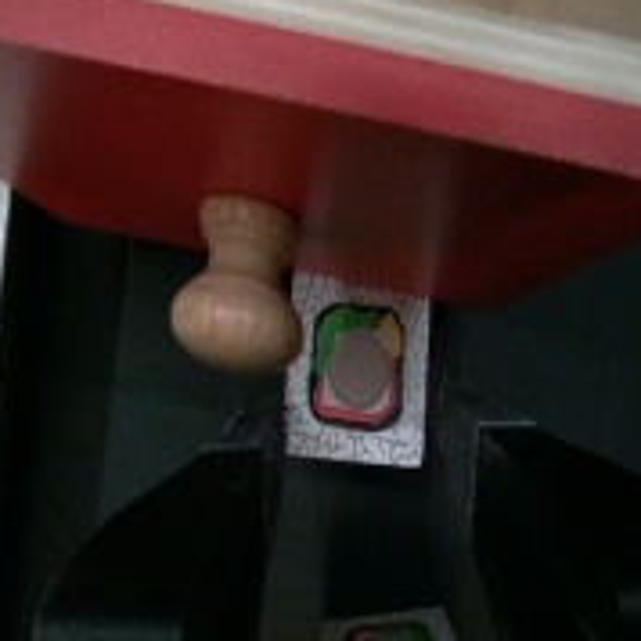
the point at (556, 138) z-depth ... 63 mm
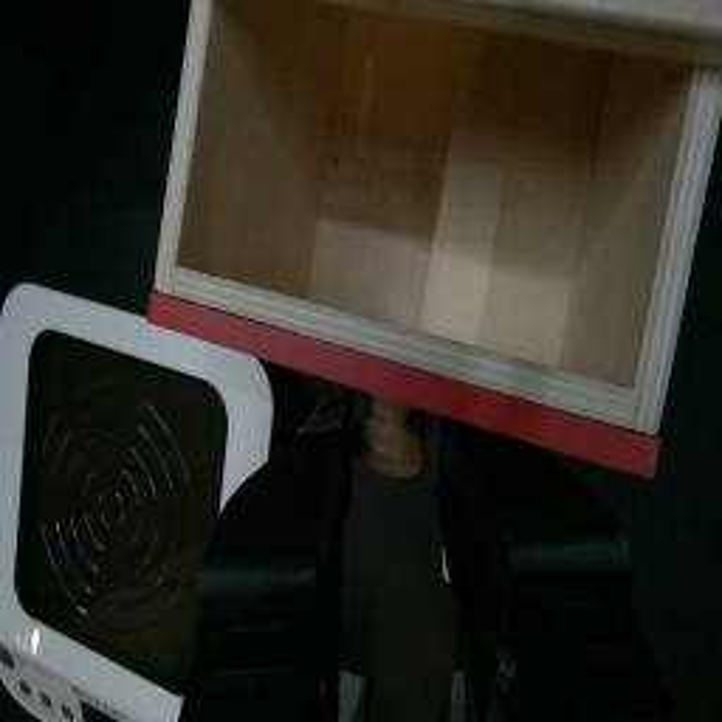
the point at (60, 162) z-depth ... 238 mm
